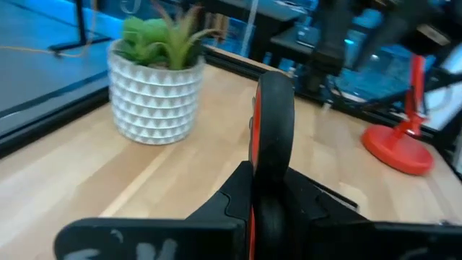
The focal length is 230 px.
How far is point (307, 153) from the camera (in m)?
0.448
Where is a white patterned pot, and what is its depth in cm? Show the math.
Location: (153, 93)
Opposite edges: (109, 87), (197, 105)
Span in the image = √((197 − 109)² + (105 − 87)²) = 90 px
Actual span ≈ 12.7 cm
Distance from the camera = focal length × actual span ÷ span in the image = 230 × 12.7 ÷ 90 = 32.5 cm
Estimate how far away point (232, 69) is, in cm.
69.0
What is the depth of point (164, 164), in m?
0.337
